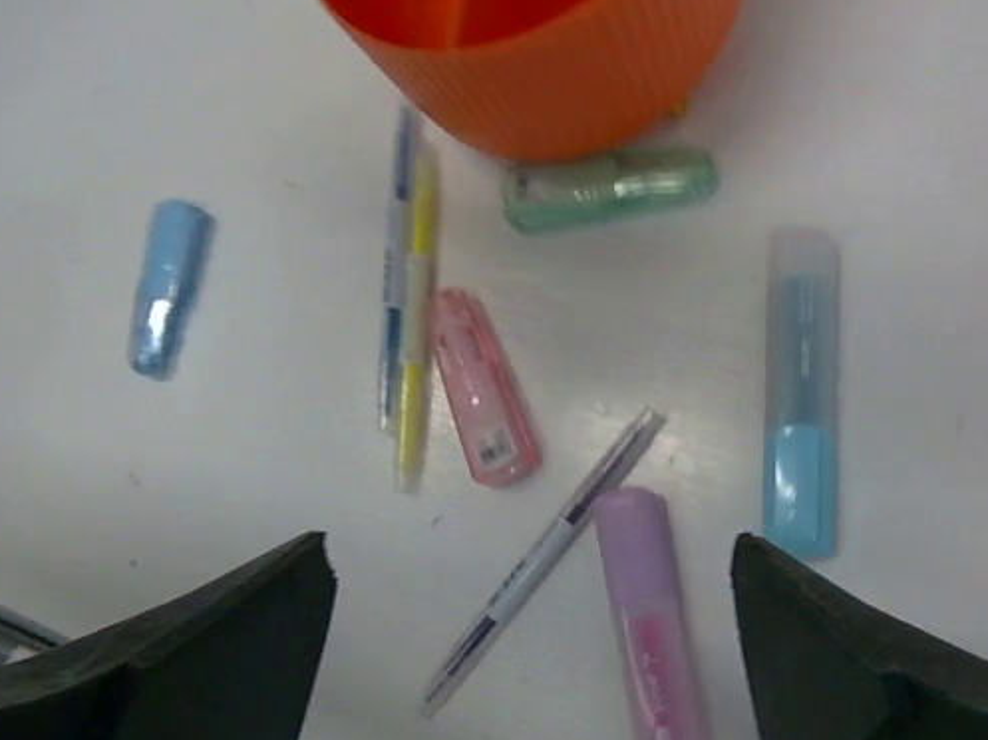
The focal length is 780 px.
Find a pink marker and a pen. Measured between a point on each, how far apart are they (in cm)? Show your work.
Pink marker: pixel (633, 526), depth ~ 28.2 cm
Pen: pixel (637, 436), depth ~ 29.9 cm
Difference across the image ~ 3.3 cm
Depth difference = 29.9 - 28.2 = 1.7 cm
Distance = sqrt(difference across the image**2 + depth difference**2) = sqrt(3.3**2 + 1.7**2) = 3.7 cm
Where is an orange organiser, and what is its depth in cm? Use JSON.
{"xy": [531, 72], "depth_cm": 24.2}
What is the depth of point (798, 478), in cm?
26.5
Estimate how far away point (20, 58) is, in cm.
43.4
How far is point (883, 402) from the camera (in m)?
0.274
